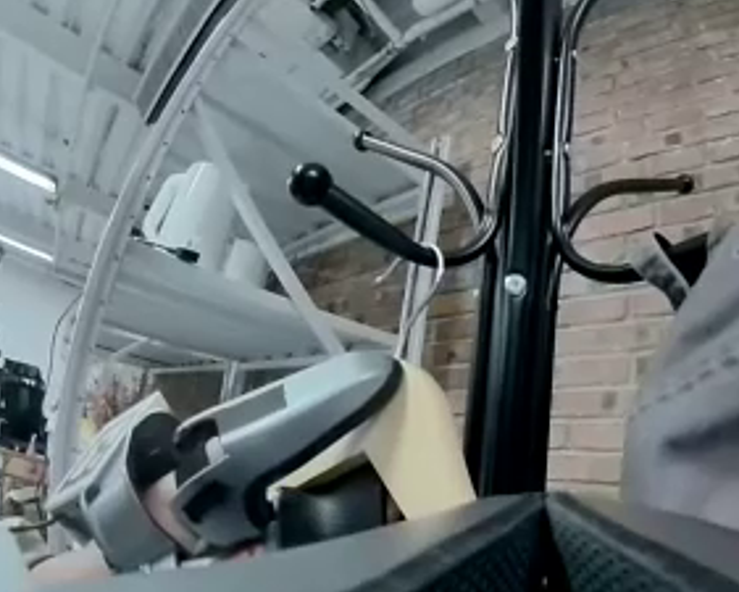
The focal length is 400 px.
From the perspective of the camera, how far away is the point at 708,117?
1.843ft

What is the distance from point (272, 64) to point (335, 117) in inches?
6.97

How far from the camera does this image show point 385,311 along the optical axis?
1161 millimetres

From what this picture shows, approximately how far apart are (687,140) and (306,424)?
0.852 meters

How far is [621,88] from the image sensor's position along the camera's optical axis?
75.9 cm

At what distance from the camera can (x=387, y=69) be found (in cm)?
166.1

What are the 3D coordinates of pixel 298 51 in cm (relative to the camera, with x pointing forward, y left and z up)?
(80.8, 17.8, 49.9)

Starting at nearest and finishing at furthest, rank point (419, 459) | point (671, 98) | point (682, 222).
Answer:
point (419, 459)
point (682, 222)
point (671, 98)

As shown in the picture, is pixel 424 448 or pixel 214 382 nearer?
pixel 424 448

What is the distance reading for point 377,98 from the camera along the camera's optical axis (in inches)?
67.08

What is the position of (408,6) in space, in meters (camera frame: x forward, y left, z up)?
(1.328, -0.065, 1.064)

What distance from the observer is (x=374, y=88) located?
170.6 centimetres

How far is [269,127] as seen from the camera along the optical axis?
3.222ft

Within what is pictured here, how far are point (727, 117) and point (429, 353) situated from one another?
86.3 cm

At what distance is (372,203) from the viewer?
122.7 centimetres

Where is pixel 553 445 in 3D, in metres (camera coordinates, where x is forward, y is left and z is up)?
(0.648, -0.319, -0.283)

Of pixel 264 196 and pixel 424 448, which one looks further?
pixel 264 196

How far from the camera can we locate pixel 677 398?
9.9 centimetres

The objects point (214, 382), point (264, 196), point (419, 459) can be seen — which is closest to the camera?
point (419, 459)

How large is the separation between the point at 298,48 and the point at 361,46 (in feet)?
3.300

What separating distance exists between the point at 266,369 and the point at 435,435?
4.825 feet

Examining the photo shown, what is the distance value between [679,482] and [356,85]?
5.801 ft

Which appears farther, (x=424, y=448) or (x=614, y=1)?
(x=614, y=1)
